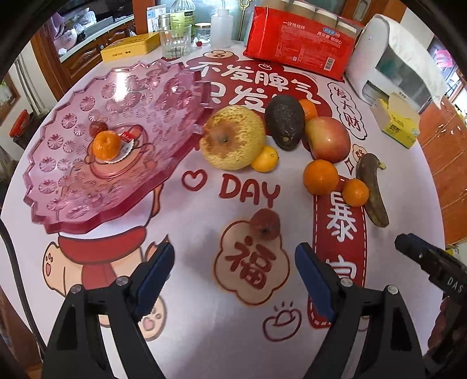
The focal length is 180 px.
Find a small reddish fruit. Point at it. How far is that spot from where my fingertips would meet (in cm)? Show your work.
Where the fingertips would meet: pixel (232, 244), depth: about 13.1 cm
Small reddish fruit: pixel (266, 223), depth: about 17.0 cm
Ahead = object depth - fingertip depth = 17.0 - 13.1 = 3.9 cm
Right of the fingertips: about 3.3 cm
Down from the fingertips: about -1.0 cm
Straight-line distance = sqrt(ahead^2 + right^2 + down^2) = sqrt(3.9^2 + 3.3^2 + (-1.0)^2) = 5.2 cm
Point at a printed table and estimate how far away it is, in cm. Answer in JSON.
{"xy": [204, 335], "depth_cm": 14.2}
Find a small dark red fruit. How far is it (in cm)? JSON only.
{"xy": [95, 128], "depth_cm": 19.0}
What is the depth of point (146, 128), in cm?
22.7
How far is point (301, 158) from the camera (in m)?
0.237
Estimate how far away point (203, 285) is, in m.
0.164
